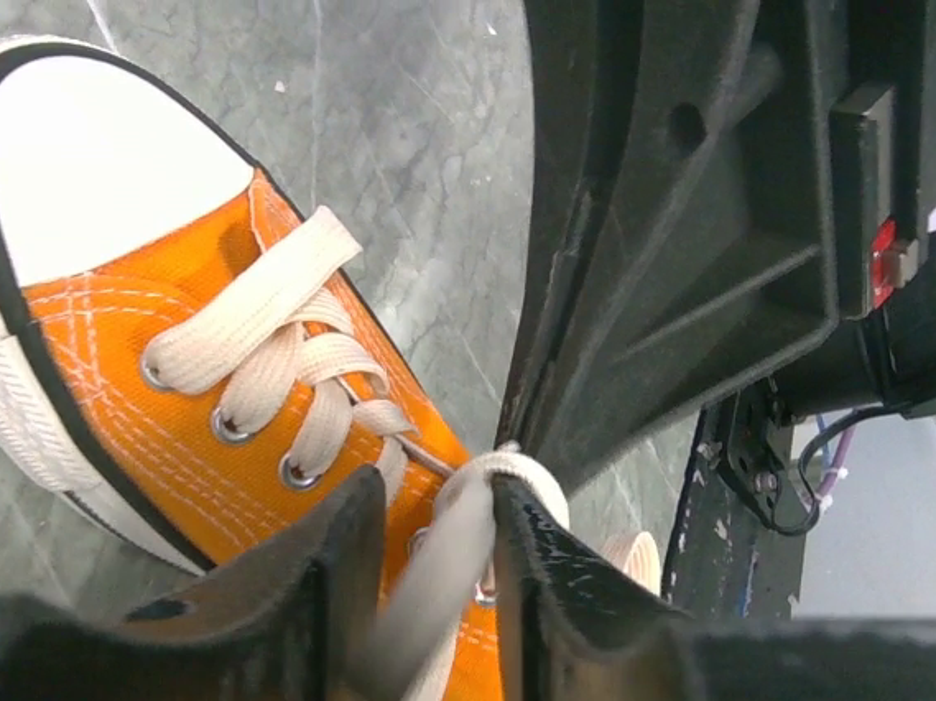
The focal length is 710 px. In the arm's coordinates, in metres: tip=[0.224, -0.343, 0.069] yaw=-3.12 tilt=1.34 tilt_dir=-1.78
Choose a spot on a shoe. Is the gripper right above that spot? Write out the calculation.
Shoe: pixel (170, 357)
Going straight down, the gripper lands at: (407, 490)
Offset right in the picture ≈ -0.055 m
Offset up in the picture ≈ 0.015 m
Picture right, in the arm's axes = (cos(yaw), sin(yaw)) = (cos(-3.12), sin(-3.12)) = (-1.000, -0.022)
Picture up, in the arm's axes = (-sin(yaw), cos(yaw)) = (0.022, -1.000)
Move = offset right · picture right + offset up · picture up = -0.055 · (-1.000, -0.022) + 0.015 · (0.022, -1.000) = (0.055, -0.014) m
New position = tip + move = (0.224, -0.343) + (0.055, -0.014) = (0.279, -0.357) m
Length of the move = √(0.055² + (-0.014)²) = 0.057 m
Lined up (within 0.02 m)? 0.057 ≥ 0.02, so no
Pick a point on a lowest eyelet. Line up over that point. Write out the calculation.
Lowest eyelet: pixel (291, 478)
Going straight down, the gripper lands at: (407, 490)
Offset right in the picture ≈ -0.023 m
Offset up in the picture ≈ 0.000 m
Picture right, in the arm's axes = (cos(yaw), sin(yaw)) = (cos(-3.12), sin(-3.12)) = (-1.000, -0.022)
Picture up, in the arm's axes = (-sin(yaw), cos(yaw)) = (0.022, -1.000)
Move = offset right · picture right + offset up · picture up = -0.023 · (-1.000, -0.022) + 0.000 · (0.022, -1.000) = (0.023, 0.001) m
New position = tip + move = (0.224, -0.343) + (0.023, 0.001) = (0.247, -0.342) m
Length of the move = √(0.023² + 0.001²) = 0.023 m
Lined up before moving (within 0.02 m)? 0.023 ≥ 0.02, so no
